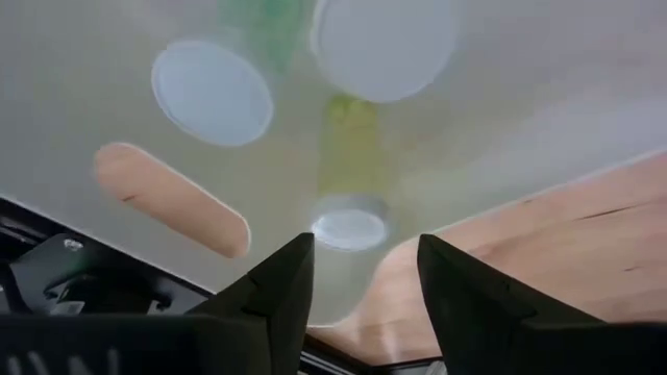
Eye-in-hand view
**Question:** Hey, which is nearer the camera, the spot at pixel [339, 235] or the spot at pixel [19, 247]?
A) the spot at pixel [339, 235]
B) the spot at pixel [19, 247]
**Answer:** A

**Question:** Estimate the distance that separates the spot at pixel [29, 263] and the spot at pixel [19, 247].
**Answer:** 14 mm

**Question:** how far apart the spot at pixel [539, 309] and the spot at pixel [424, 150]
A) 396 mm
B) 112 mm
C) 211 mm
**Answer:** B

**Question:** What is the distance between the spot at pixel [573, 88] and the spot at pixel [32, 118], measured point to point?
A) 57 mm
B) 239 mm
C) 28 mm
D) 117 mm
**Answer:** B

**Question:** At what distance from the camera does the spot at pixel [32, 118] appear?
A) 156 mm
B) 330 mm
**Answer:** A

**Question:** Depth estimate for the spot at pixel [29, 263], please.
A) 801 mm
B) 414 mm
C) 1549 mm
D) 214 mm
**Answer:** D

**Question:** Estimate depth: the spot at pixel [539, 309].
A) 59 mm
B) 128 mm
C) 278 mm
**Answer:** A

